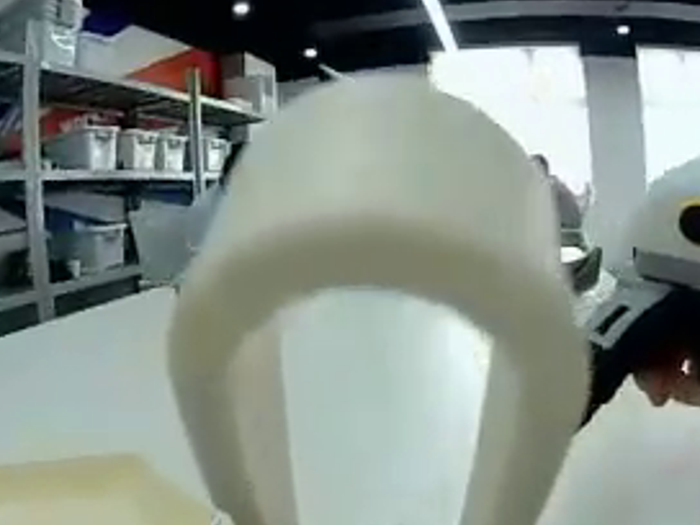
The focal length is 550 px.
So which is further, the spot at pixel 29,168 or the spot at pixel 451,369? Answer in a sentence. The spot at pixel 29,168, it's more distant.
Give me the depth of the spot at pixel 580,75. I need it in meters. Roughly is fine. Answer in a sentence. That's 5.1 m.
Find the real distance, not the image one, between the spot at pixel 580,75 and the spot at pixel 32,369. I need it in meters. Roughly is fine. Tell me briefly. Straight line: 5.7 m.
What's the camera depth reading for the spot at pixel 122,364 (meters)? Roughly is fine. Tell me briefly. Close to 0.7 m.
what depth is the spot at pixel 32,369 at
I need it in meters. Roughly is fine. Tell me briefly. Maybe 0.7 m.
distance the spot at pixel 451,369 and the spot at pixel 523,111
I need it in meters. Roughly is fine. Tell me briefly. Looks like 5.4 m.
